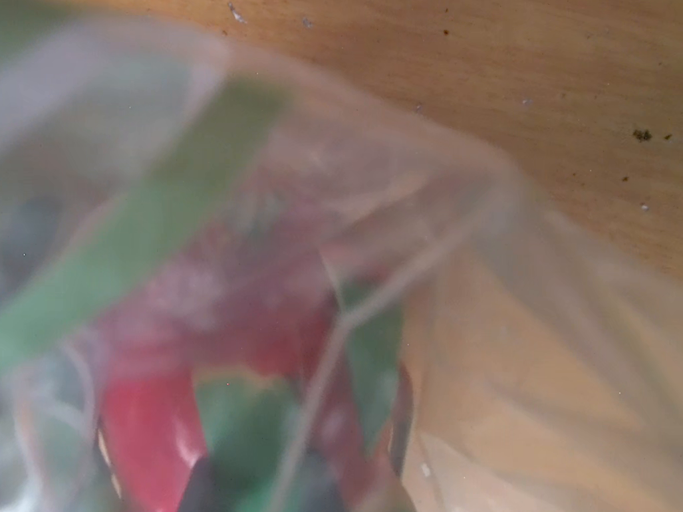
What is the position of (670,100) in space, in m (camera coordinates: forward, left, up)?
(0.175, -0.107, 0.050)

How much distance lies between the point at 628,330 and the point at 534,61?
9.4cm

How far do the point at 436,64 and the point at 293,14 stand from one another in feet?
0.203

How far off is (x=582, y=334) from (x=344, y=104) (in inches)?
4.63

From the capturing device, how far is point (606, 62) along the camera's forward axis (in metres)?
0.176

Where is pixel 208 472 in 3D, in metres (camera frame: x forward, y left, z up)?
(0.084, 0.026, -0.038)

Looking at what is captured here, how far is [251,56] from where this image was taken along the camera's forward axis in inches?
7.39

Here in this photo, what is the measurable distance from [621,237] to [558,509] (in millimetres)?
94

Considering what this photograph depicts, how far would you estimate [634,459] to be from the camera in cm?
18.6

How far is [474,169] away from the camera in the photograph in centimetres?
18.3

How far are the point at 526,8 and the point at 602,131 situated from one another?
0.049 meters

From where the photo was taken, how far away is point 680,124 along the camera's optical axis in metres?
0.175

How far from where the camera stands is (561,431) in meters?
0.188

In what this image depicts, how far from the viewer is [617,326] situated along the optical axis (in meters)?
0.183

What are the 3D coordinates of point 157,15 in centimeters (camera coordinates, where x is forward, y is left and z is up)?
(19.0, 8.6, 10.6)

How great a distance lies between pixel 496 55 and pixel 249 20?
0.100 m

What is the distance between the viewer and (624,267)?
0.179m

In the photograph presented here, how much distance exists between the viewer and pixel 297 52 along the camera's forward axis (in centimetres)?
18.5
